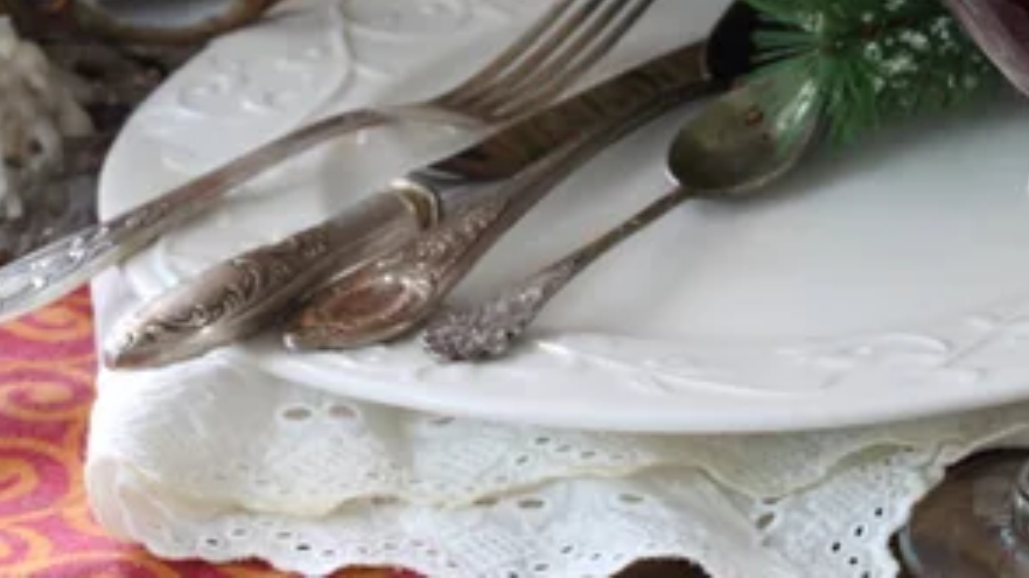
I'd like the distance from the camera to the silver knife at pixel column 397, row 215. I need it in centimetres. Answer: 84.4 cm
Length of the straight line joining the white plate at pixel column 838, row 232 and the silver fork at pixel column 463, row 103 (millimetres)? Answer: 90 mm
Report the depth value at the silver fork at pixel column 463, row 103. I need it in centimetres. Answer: 90.5 cm
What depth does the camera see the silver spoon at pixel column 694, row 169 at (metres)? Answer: 0.871 m
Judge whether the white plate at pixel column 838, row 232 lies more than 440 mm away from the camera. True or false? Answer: true
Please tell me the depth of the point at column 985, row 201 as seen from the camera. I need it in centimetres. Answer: 87.0 cm
